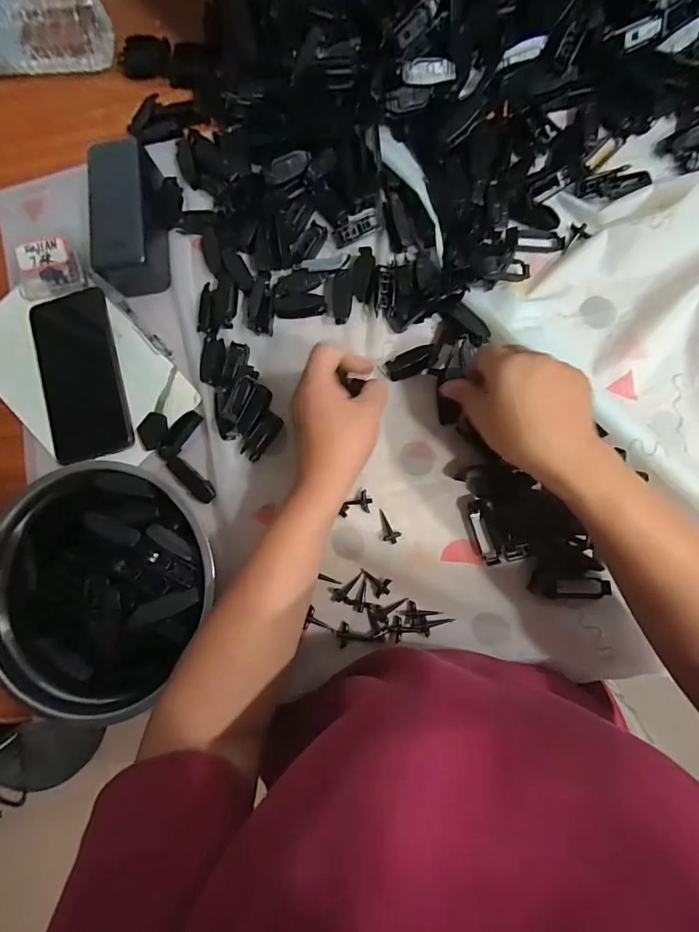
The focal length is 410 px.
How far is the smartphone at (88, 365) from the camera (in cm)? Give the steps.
Opposite edges: (62, 296), (97, 458)
Actual size across the line of sight ≈ 16.5 cm
Size in the image = √((97 - 62)² + (458 - 296)²) = 166 px
Distance from the camera = focal length × actual size / size in the image = 410 × 16.5 / 166 = 40.8 cm
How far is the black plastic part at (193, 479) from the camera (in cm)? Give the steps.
Opposite edges: (169, 457), (213, 501)
Actual size across the line of sight ≈ 5.8 cm
Size in the image = √((213 - 169)² + (501 - 457)²) = 62 px
Distance from the camera = focal length × actual size / size in the image = 410 × 5.8 / 62 = 38.4 cm
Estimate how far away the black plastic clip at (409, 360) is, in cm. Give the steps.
Opposite edges: (385, 372), (436, 354)
Actual size across the line of sight ≈ 5.0 cm
Size in the image = √((436 - 385)² + (372 - 354)²) = 54 px
Distance from the camera = focal length × actual size / size in the image = 410 × 5.0 / 54 = 38.0 cm
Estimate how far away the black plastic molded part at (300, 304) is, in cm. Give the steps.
Opposite edges: (273, 308), (326, 303)
Actual size across the line of sight ≈ 5.2 cm
Size in the image = √((326 - 273)² + (308 - 303)²) = 53 px
Distance from the camera = focal length × actual size / size in the image = 410 × 5.2 / 53 = 40.2 cm
